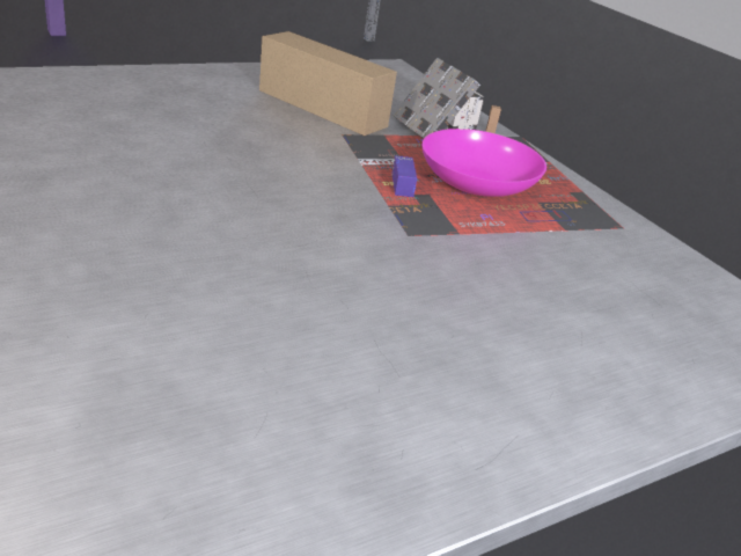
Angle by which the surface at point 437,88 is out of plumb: 36 deg
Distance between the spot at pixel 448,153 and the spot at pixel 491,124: 18.1 cm
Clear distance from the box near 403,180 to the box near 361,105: 14.8 cm
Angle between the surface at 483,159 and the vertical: 56 deg
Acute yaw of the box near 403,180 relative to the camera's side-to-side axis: 88 deg
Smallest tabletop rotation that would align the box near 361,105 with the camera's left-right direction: 37 deg
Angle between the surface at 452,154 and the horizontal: 38 deg
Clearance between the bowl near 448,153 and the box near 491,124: 12.1 cm
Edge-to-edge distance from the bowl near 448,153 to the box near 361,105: 12.8 cm
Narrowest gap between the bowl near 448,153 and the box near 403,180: 1.8 cm
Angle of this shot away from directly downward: 57 deg
